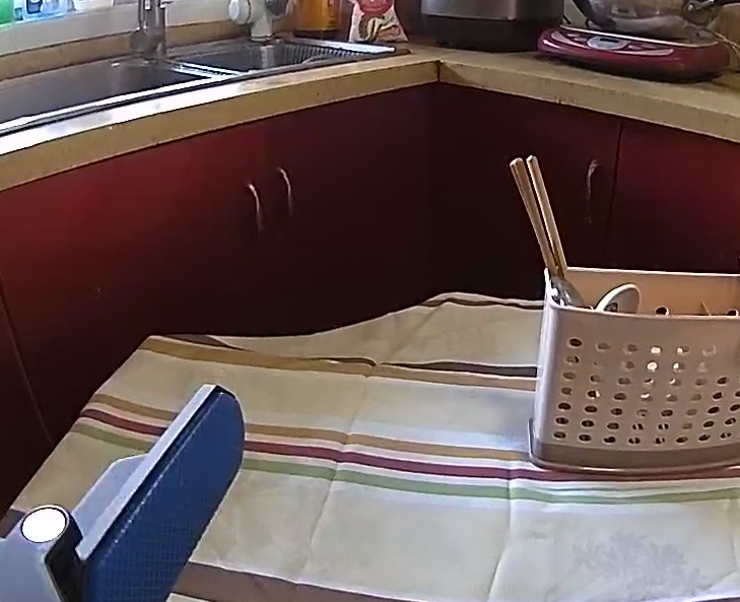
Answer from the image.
<question>Work out which of the striped tablecloth near [400, 578] and point [227, 239] is closer to the camera. Tell me briefly.</question>
<answer>Should be the striped tablecloth near [400, 578].</answer>
<question>How distant is point [396, 358] from the white spoon near [615, 298]? Tell me briefly.</question>
<answer>Somewhere around 28.3 cm.</answer>
<question>Report the depth value at the white spoon near [615, 298]. Tell me briefly.</question>
<answer>Depth: 37.4 cm.</answer>
